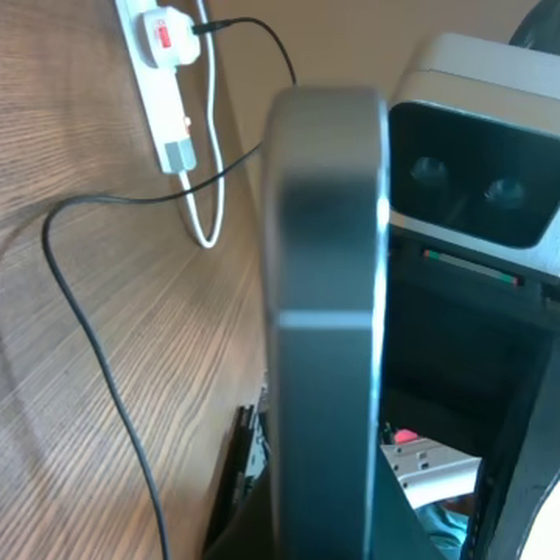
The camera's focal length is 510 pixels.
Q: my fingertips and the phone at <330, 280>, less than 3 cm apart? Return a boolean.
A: False
